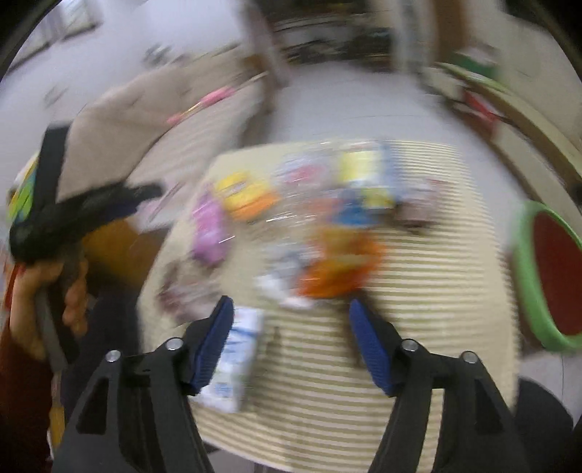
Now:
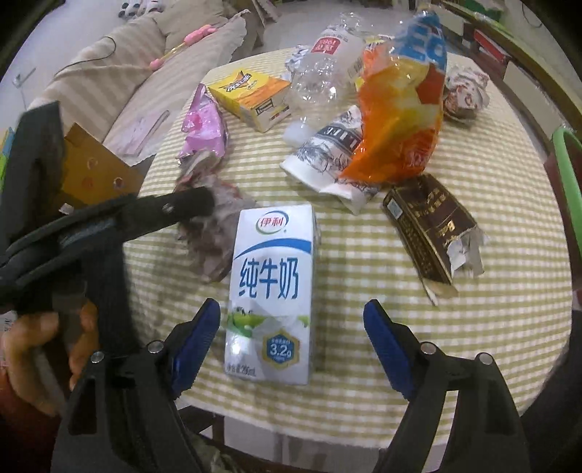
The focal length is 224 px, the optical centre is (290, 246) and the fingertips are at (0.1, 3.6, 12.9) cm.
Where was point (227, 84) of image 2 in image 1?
[229, 186]
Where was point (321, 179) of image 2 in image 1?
[284, 293]
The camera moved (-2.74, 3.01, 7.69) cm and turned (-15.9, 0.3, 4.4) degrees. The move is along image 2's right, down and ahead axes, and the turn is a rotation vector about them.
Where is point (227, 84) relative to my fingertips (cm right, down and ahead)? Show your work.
Match in image 1: (229, 186)
Lens distortion: too large to triangulate
Depth by eye ≈ 21.2 cm
Right of the camera ≈ -7.6 cm
Down from the camera ≈ -19.7 cm
From the fingertips = (right, down, depth) − fingertips = (-7.6, -19.7, 21.2) − (0.1, 3.6, 12.9) = (-7.7, -23.3, 8.3) cm
Would the fingertips close on that exact spot? no
